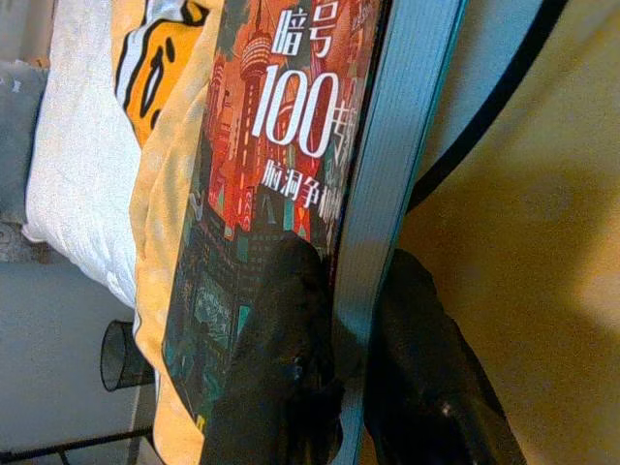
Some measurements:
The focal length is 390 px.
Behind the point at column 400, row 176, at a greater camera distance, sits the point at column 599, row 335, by 2.2 cm.
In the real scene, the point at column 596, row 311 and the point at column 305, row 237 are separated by 7.1 cm, point to point.
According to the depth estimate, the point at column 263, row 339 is 6.5 cm from the camera.
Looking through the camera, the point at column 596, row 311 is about 9.1 cm away.
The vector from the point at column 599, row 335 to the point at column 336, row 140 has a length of 7.5 cm.
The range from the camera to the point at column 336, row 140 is 8.9 cm.
